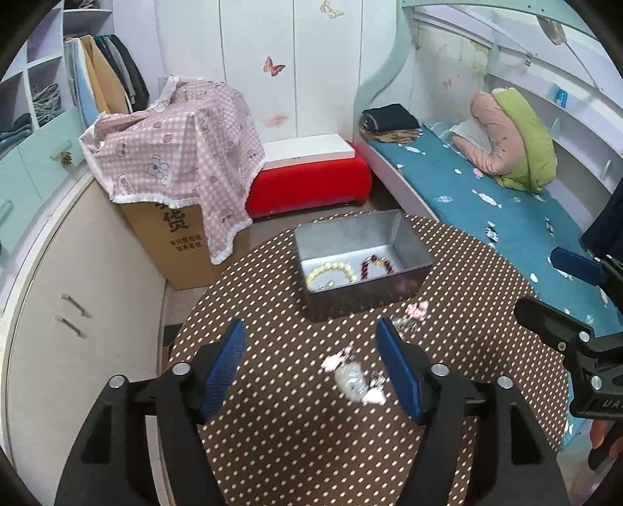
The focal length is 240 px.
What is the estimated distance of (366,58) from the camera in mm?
1074

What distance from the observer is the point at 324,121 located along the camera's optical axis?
1390mm

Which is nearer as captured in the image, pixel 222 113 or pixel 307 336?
pixel 307 336

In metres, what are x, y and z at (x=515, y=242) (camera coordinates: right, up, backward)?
(0.849, 0.077, -0.742)

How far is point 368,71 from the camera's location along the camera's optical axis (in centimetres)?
114.9

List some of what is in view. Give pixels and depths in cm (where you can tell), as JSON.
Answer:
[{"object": "grey metal tin", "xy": [366, 297], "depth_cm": 25.9}, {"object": "brown dotted cloth", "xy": [272, 428], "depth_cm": 20.0}, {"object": "cream cabinet", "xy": [78, 311]}, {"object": "pink checked cloth", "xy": [182, 155], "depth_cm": 62.7}, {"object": "teal sheet", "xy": [486, 202], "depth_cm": 90.6}, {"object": "dark red bead bracelet", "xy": [375, 267]}]

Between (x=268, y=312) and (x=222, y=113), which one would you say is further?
(x=222, y=113)

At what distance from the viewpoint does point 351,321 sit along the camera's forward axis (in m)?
0.28

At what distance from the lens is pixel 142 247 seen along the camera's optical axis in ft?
2.95

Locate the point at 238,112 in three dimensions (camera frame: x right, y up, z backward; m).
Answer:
(-0.367, 0.731, -0.981)

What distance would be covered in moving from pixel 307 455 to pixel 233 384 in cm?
11.1

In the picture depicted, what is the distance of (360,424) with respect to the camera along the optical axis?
200 mm

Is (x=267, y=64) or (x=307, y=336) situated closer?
(x=307, y=336)

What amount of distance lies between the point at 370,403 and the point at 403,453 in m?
0.07

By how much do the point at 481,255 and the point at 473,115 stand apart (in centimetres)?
145.3

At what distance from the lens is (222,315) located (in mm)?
288

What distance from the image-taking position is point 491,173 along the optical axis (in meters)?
1.04

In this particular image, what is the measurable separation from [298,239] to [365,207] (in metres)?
1.35
